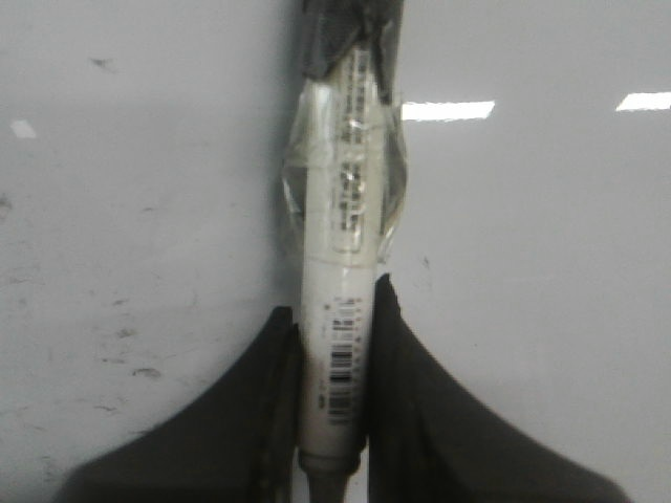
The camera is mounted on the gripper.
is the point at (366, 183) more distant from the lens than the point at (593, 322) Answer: no
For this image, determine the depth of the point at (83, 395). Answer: That's 127 mm.
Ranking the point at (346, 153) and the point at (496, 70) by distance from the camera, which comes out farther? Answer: I'd go with the point at (496, 70).
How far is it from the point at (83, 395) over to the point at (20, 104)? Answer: roughly 70 mm
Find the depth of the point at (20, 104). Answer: Roughly 114 mm from the viewpoint.
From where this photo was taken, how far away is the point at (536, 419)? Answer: 144 mm, roughly.
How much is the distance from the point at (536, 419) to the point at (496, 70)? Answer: Somewhere around 94 mm.
